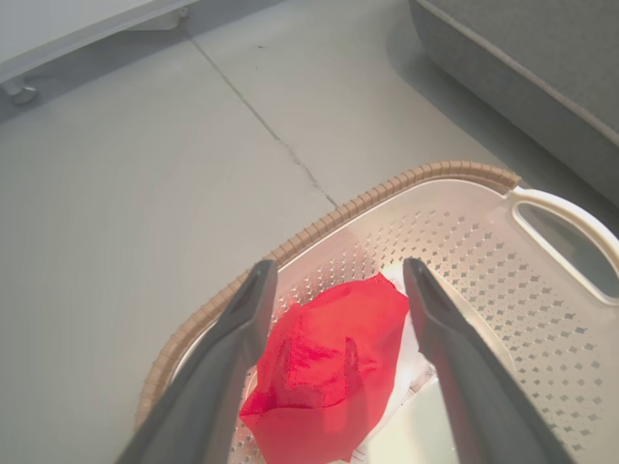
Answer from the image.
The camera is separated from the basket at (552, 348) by 231 mm.
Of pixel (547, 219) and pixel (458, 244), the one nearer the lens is pixel (458, 244).
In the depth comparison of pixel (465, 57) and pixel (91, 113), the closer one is pixel (465, 57).
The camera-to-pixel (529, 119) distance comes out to 346 mm.
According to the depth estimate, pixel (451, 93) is 511 mm from the camera.
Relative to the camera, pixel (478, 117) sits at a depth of 486 mm.
